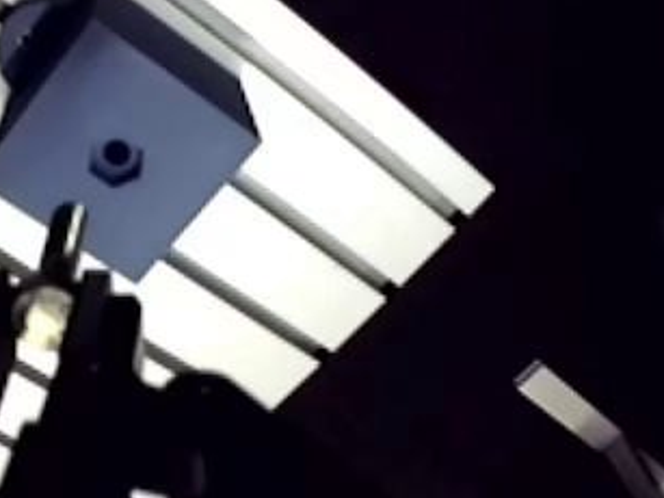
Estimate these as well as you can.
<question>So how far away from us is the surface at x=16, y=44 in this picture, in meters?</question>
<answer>around 0.312 m</answer>
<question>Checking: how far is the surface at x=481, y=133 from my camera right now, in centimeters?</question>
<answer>around 144.8 cm</answer>
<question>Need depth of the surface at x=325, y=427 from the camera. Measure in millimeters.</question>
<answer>around 1736 mm</answer>
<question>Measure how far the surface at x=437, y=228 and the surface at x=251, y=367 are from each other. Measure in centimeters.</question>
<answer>around 12.0 cm</answer>
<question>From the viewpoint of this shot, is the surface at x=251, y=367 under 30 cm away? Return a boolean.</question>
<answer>false</answer>
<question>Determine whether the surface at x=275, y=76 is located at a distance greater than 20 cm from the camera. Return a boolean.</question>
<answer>true</answer>
